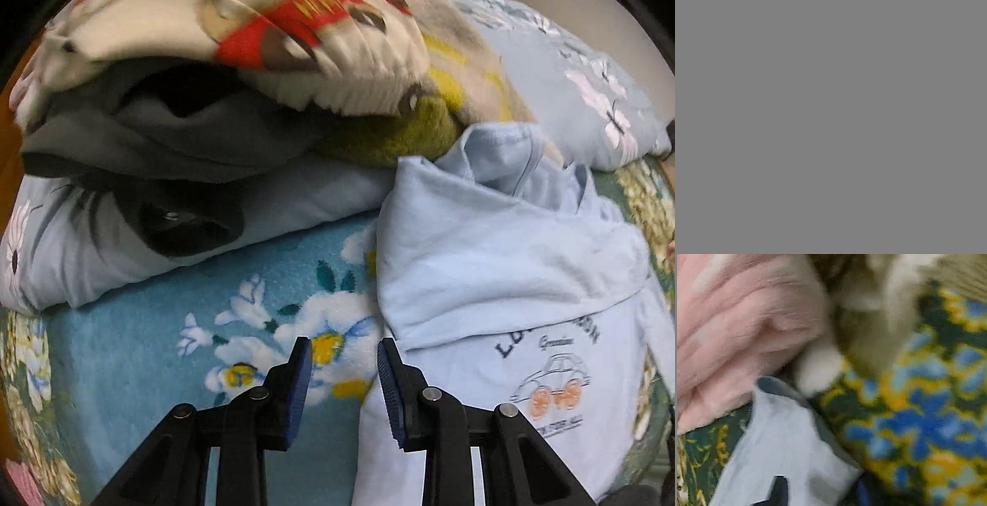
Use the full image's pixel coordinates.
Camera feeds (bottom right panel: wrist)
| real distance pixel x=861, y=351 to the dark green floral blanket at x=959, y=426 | 0.058 m. |
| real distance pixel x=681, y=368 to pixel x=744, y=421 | 0.064 m. |
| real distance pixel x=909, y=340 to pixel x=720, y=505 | 0.201 m. |
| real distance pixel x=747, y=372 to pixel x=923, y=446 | 0.098 m. |
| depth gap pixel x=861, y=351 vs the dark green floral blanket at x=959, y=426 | 0.032 m. |
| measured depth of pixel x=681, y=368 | 0.131 m. |
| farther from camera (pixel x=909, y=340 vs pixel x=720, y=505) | Pixel x=720, y=505. |
